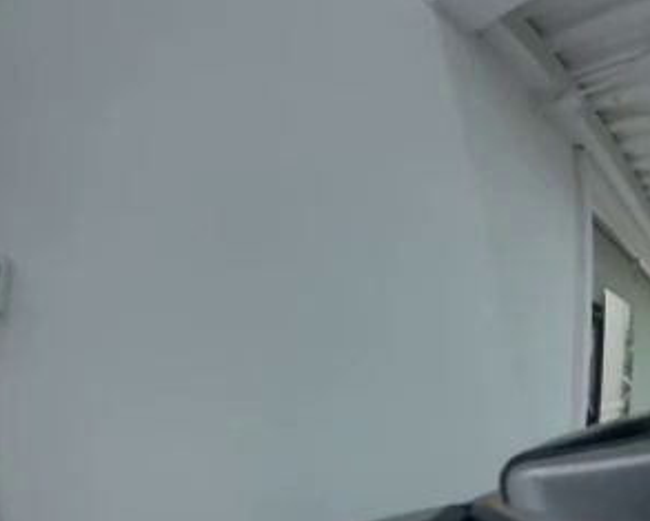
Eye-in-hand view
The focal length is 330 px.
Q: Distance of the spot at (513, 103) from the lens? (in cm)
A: 127.9
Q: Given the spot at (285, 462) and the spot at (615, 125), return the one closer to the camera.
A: spot at (285, 462)
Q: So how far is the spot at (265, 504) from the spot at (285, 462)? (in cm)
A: 9.9
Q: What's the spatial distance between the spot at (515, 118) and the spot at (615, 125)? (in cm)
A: 96.9
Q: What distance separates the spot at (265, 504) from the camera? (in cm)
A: 60.1
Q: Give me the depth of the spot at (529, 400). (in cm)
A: 105.0
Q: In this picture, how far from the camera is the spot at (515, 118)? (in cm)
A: 127.0
